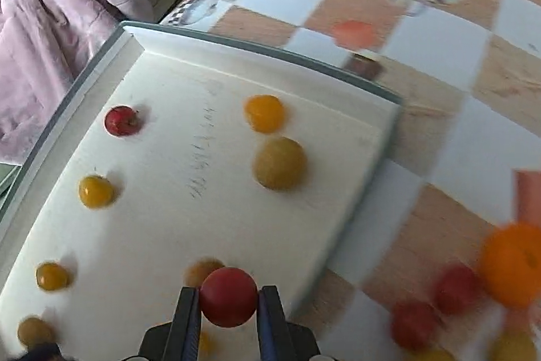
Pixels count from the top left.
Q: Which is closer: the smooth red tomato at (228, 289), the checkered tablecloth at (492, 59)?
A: smooth red tomato
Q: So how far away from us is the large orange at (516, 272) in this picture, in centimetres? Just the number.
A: 10.7
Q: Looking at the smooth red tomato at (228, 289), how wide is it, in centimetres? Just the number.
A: 1.9
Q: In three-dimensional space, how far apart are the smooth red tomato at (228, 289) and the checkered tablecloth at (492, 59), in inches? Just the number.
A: 8.5
